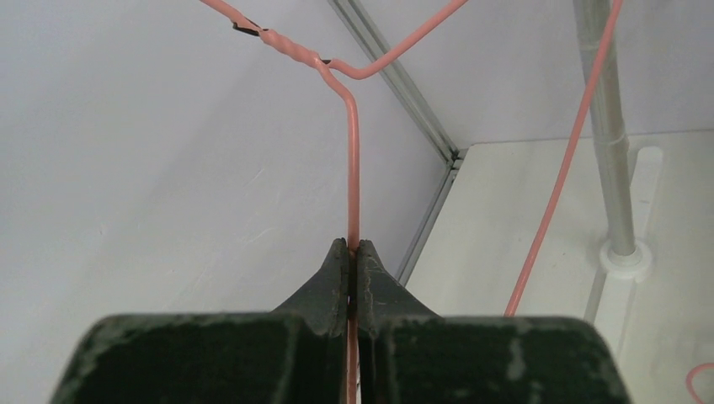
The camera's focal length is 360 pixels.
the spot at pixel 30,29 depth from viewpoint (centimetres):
37
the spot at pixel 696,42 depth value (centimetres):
44
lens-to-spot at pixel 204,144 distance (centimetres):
50
